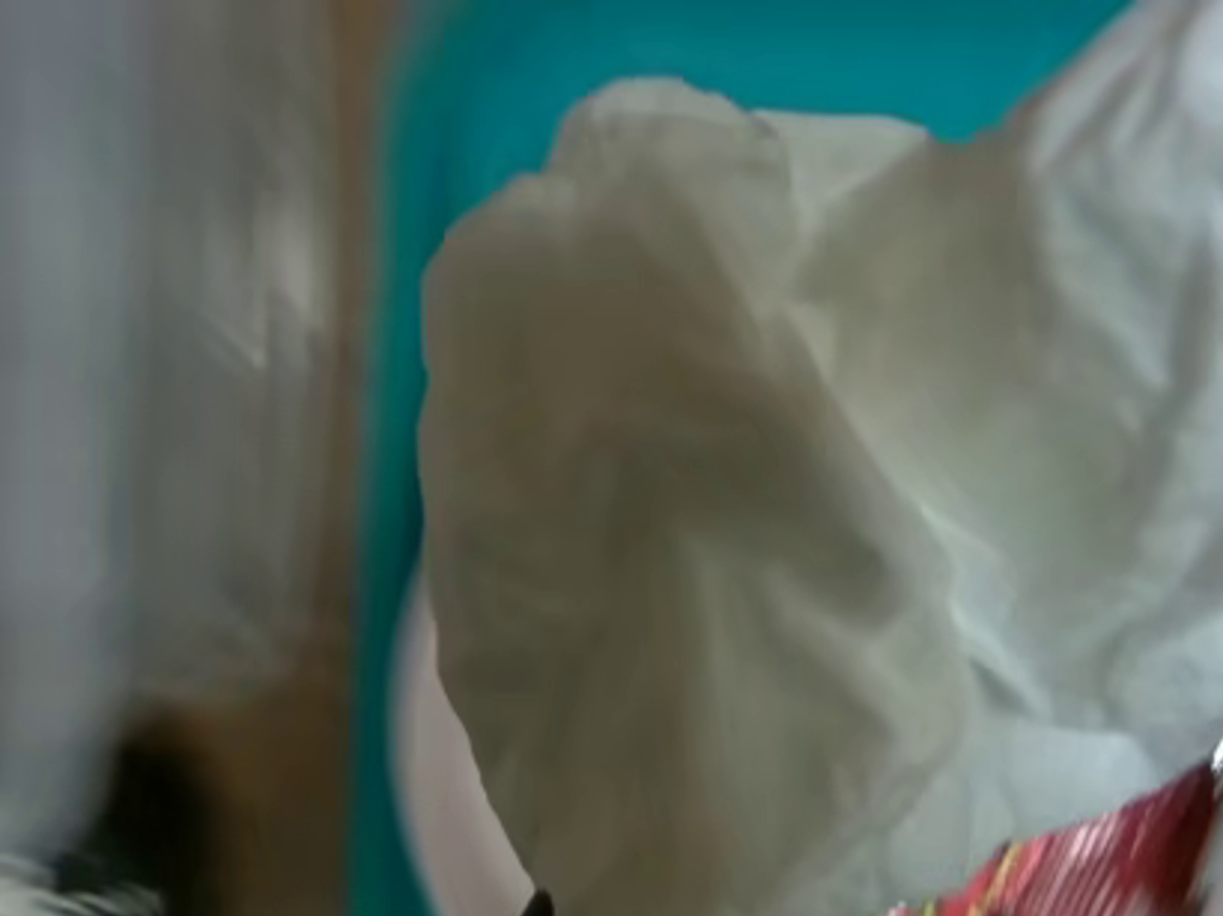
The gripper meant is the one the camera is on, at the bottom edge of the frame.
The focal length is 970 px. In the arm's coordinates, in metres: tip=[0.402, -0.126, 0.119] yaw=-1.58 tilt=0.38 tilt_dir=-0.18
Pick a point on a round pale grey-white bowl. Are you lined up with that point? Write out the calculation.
Round pale grey-white bowl: pixel (478, 890)
Where the gripper would land: (596, 643)
Gap right in the picture: about -0.026 m
Gap up in the picture: about -0.049 m
Picture right, in the arm's axes = (cos(yaw), sin(yaw)) = (cos(-1.58), sin(-1.58)) = (-0.009, -1.000)
Picture up, in the arm's axes = (-sin(yaw), cos(yaw)) = (1.000, -0.009)
Move = gap right * picture right + gap up * picture up = -0.026 * (-0.009, -1.000) + (-0.049) * (1.000, -0.009) = (-0.049, 0.026) m
Target = tip + move = (0.402, -0.126) + (-0.049, 0.026) = (0.353, -0.100) m
Length of the move = sqrt((-0.049)^2 + 0.026^2) = 0.055 m
Lined up (within 0.02 m)? 0.055 >= 0.02, so no
